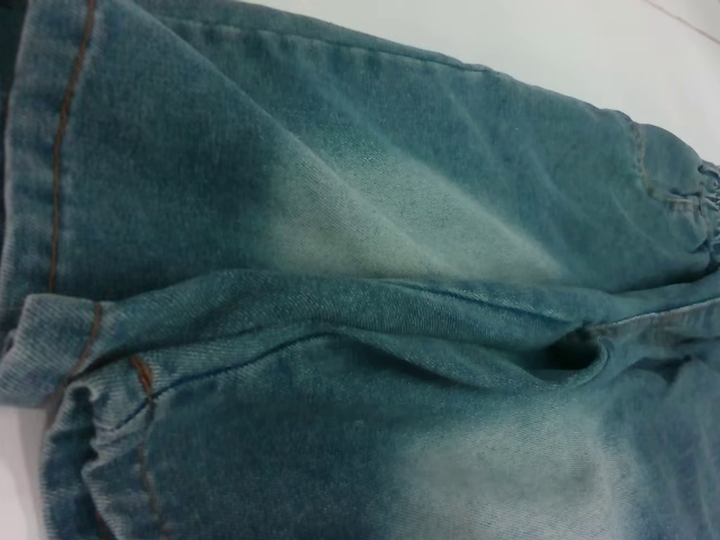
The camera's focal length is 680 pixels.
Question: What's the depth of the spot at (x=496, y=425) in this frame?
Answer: I'd say 27.9 cm.

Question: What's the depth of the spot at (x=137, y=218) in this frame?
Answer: I'd say 20.8 cm.

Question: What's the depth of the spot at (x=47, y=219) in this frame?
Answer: I'd say 19.1 cm.

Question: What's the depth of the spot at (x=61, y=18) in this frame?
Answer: I'd say 19.1 cm.

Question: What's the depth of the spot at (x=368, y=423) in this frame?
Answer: I'd say 23.4 cm.

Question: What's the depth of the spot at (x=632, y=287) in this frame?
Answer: I'd say 40.5 cm.

